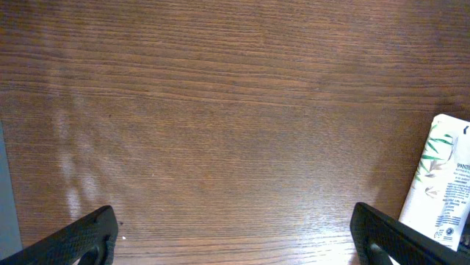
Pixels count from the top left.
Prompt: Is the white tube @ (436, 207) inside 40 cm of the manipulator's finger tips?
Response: yep

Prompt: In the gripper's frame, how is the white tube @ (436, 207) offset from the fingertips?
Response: right by 18.8 cm; down by 8.7 cm; forward by 9.7 cm

